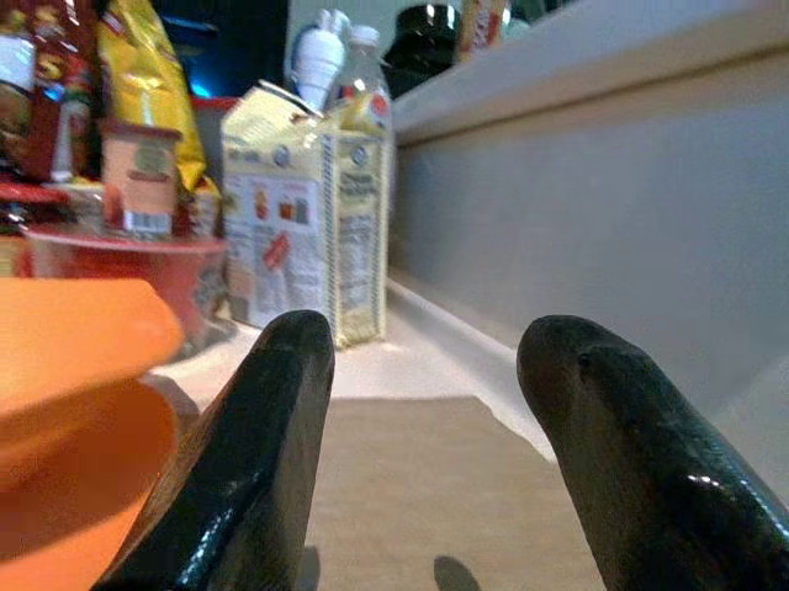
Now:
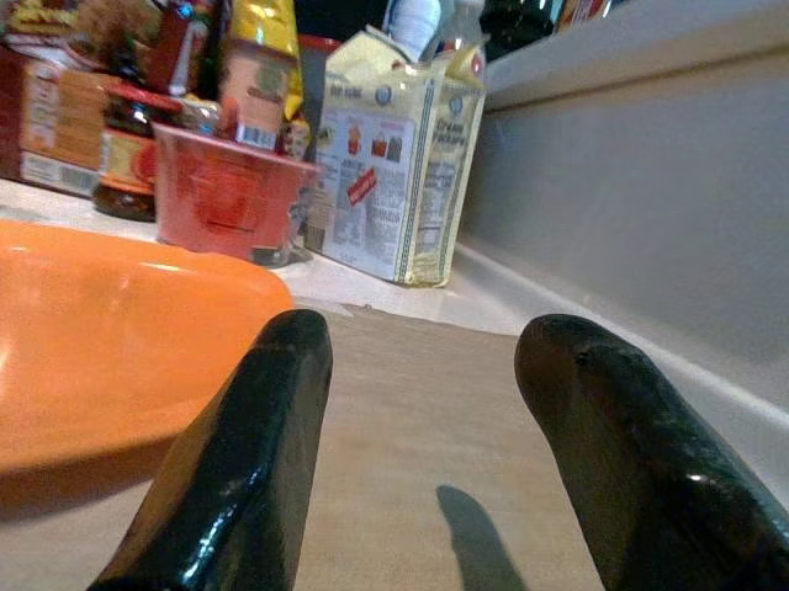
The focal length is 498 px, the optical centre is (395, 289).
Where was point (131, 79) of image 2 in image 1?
[6, 171]
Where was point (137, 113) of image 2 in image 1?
[12, 213]
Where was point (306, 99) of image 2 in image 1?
[208, 163]
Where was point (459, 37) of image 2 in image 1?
[358, 80]
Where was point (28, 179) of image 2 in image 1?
out of view
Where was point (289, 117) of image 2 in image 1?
[189, 187]
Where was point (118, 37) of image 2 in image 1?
out of view
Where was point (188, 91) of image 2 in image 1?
[75, 175]
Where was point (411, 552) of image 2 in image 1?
out of view
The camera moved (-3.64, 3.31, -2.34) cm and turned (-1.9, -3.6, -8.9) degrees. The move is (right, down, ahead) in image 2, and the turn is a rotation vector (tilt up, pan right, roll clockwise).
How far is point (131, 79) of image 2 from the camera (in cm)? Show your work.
Match in image 1: (6, 171)
Lens distortion: small
With the camera's turn undone = (6, 171) rotated by (1.9, 3.6, 8.9) degrees = (73, 104)
Shift in x = 73 − 131 = -58 px
Pixels from centre = 73 − 395 = -322 px
Depth = (focal length × move right − pixels from centre × move ahead) / shift = (498 × (-3.64) − (-322) × (-2.34)) / (-58) = (-1812.72 − 753.48) / (-58) = -2566.2 / (-58) = 44.2 cm
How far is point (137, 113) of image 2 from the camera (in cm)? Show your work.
Match in image 1: (12, 213)
Lens distortion: small
With the camera's turn undone = (12, 213) rotated by (1.9, 3.6, 8.9) degrees = (74, 146)
Shift in x = 74 − 137 = -63 px
Pixels from centre = 74 − 395 = -321 px
Depth = (focal length × move right − pixels from centre × move ahead) / shift = (498 × (-3.64) − (-321) × (-2.34)) / (-63) = (-1812.72 − 751.14) / (-63) = -2563.86 / (-63) = 40.7 cm
